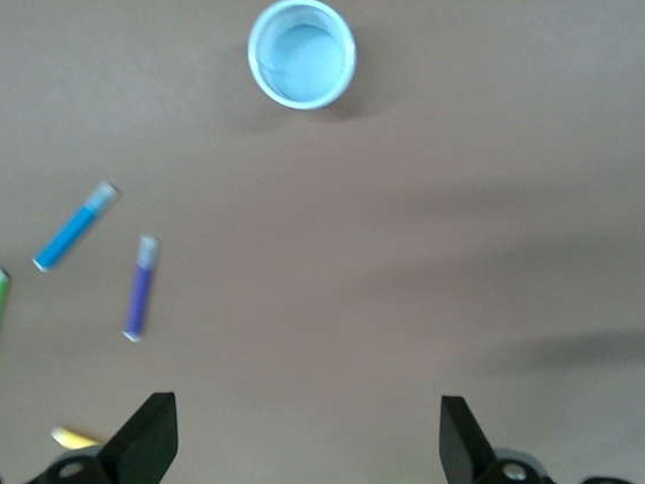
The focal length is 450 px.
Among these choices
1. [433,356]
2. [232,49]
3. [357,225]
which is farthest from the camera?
[433,356]

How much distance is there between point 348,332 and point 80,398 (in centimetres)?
36.3

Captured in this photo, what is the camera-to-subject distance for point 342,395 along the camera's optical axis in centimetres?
59.0

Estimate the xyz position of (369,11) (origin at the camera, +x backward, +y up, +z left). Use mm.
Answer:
(-466, 242, -49)

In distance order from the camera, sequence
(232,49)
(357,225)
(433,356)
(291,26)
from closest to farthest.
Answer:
(291,26) < (232,49) < (357,225) < (433,356)

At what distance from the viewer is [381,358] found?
57.5 centimetres

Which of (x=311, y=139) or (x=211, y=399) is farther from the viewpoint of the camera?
(x=211, y=399)

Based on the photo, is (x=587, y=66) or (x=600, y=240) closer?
(x=587, y=66)

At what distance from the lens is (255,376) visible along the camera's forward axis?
0.585 metres

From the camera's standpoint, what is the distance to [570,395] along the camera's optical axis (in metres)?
0.587

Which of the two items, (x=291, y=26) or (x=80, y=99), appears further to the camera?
(x=80, y=99)

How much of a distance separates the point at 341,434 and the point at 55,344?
38.8 centimetres

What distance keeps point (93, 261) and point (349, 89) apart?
0.362 metres

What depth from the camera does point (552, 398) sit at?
0.589 m

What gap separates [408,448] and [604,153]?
1.486ft

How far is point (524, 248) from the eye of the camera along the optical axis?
53.3 centimetres

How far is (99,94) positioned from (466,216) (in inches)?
17.05

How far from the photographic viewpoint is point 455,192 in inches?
20.29

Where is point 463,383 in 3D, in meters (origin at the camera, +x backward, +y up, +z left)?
(-0.584, -0.187, -0.186)

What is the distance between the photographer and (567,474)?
62.2 centimetres

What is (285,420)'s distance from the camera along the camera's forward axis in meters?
0.602

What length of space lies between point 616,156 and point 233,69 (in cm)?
44.4

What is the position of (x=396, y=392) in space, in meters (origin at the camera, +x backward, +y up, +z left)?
(-0.589, -0.199, -0.098)
